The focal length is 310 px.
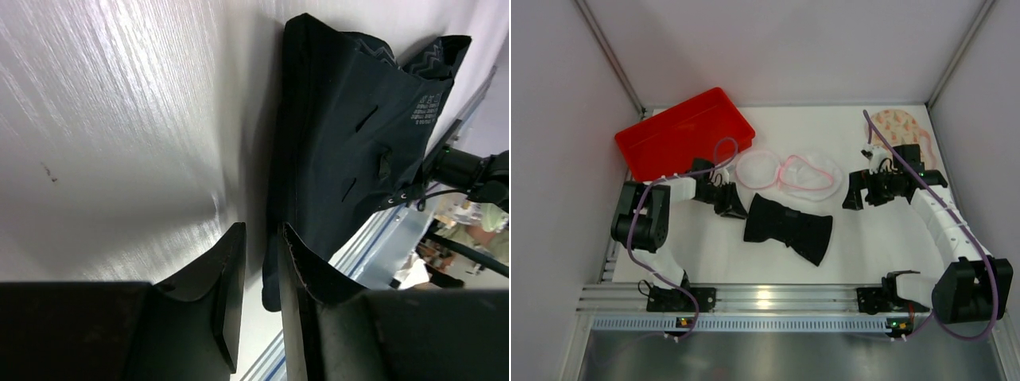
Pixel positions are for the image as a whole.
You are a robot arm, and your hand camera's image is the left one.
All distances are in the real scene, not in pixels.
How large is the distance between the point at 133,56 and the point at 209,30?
0.028m

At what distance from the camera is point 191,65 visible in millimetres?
102

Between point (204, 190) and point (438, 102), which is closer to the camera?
point (204, 190)

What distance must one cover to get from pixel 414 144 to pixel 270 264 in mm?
133

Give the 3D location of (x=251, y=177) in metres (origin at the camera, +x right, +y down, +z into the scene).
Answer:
(-0.003, -0.006, 0.156)

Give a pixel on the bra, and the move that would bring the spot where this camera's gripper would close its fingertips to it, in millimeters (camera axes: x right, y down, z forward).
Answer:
[350,135], offset (47, -48, 14)

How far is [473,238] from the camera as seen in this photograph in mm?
1621

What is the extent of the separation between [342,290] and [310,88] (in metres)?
0.083

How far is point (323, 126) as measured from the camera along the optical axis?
0.132m

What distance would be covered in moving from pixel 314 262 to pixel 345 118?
82 mm

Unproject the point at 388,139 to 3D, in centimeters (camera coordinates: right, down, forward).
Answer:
(8.3, -3.3, 19.9)

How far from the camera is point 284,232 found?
0.128 m

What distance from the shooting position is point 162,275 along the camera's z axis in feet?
0.450

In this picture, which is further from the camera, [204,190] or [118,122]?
[204,190]

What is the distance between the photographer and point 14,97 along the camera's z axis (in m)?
0.070

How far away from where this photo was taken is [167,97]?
0.100 meters

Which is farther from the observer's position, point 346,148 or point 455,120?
point 455,120

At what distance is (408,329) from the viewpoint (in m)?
0.031
